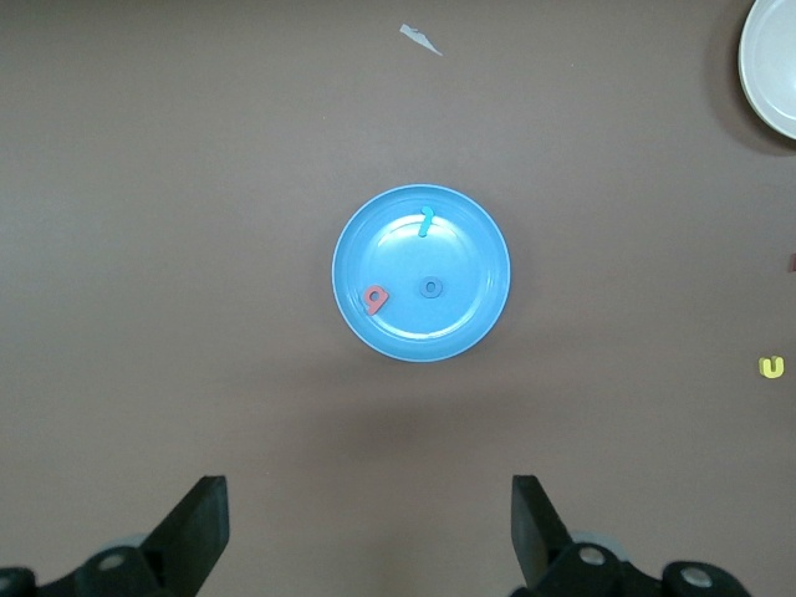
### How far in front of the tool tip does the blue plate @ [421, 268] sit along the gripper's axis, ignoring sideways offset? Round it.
40 cm

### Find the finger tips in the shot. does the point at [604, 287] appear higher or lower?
higher

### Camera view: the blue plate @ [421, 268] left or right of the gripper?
right

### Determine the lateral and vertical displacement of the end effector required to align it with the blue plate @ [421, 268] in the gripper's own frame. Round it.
right 3 cm, then up 7 cm

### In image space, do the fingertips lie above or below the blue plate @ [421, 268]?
below

